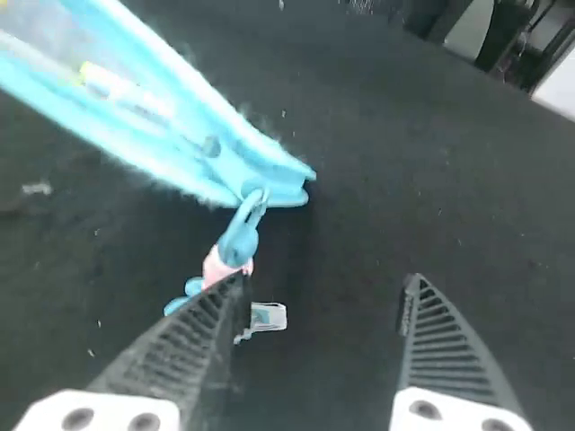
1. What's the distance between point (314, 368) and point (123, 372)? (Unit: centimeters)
Approximately 15.4 centimeters.
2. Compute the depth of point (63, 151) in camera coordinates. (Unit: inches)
Approximately 10.7 inches.
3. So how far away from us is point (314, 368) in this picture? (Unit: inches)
Approximately 8.7 inches.
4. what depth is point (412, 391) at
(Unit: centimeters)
Approximately 8.0 centimeters.
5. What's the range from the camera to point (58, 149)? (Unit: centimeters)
Approximately 27.2 centimeters.
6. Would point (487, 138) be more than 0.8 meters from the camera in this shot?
No.
